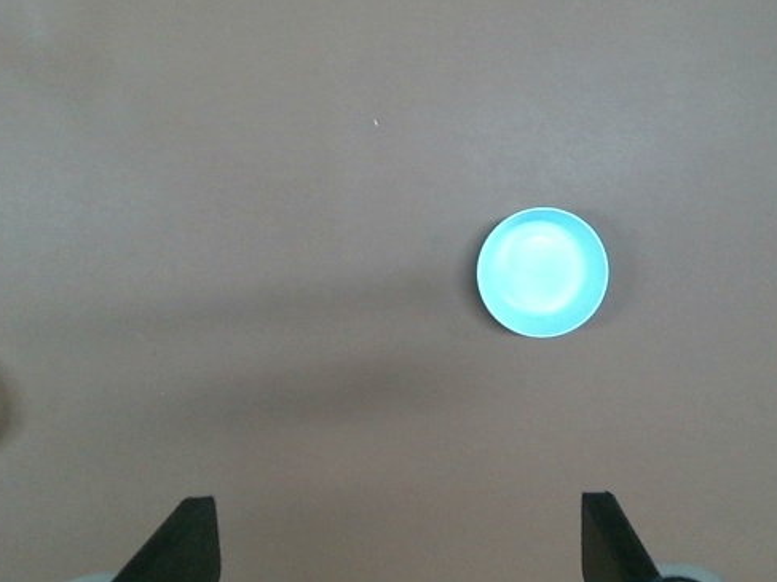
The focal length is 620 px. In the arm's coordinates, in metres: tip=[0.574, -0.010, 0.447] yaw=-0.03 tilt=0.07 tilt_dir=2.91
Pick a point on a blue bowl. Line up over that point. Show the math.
Blue bowl: at (544, 270)
Where the gripper would land: (456, 293)
Error right in the image ≈ 0.085 m
Error up in the image ≈ 0.023 m
Image right, in the arm's axes = (cos(yaw), sin(yaw)) = (cos(-0.03), sin(-0.03)) = (1.000, -0.030)
Image up, in the arm's axes = (-sin(yaw), cos(yaw)) = (0.030, 1.000)
Move = error right × image right + error up × image up = 0.085 × (1.000, -0.030) + 0.023 × (0.030, 1.000) = (0.086, 0.020) m
Target = tip + move = (0.574, -0.010) + (0.086, 0.020) = (0.660, 0.010) m
Length of the move = √(0.086² + 0.020²) = 0.088 m
Lined up before the move (within 0.02 m)? 0.088 ≥ 0.02, so no
